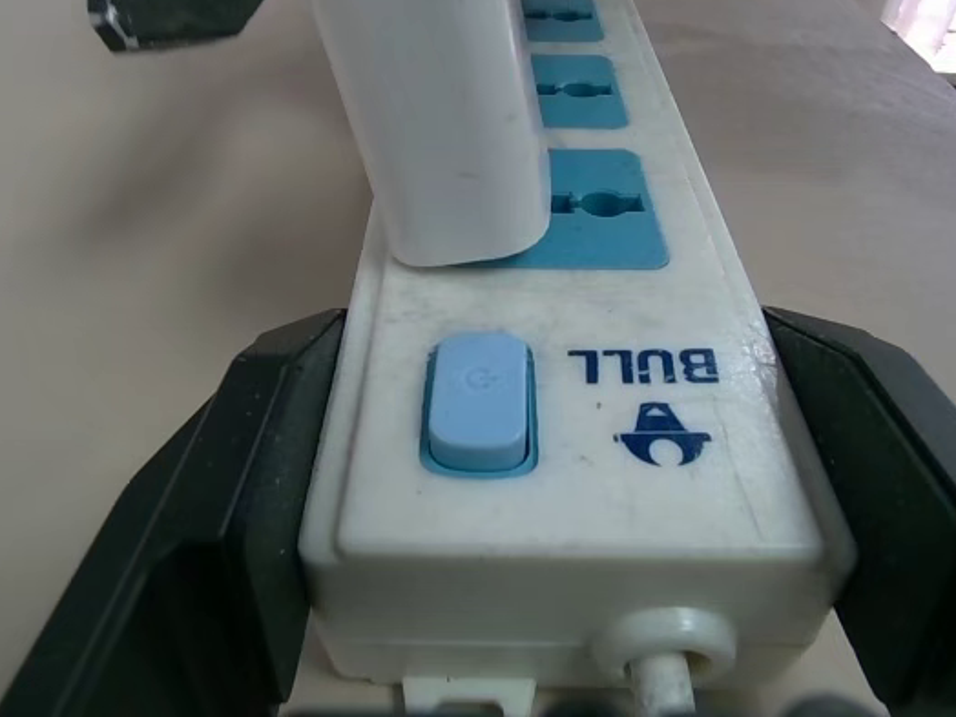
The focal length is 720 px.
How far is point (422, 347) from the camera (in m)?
0.091
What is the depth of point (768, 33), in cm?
27.7
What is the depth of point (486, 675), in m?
0.086
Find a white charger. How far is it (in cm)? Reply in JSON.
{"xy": [427, 61], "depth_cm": 8.2}
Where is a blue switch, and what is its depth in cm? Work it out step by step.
Pixel: (477, 405)
Edges: (424, 403), (531, 403)
Size in the image = 531 - 424 = 107 px
Real size ≈ 1.2 cm
Distance = focal length · real size / size in the image = 720 · 1.2 / 107 = 8.1 cm
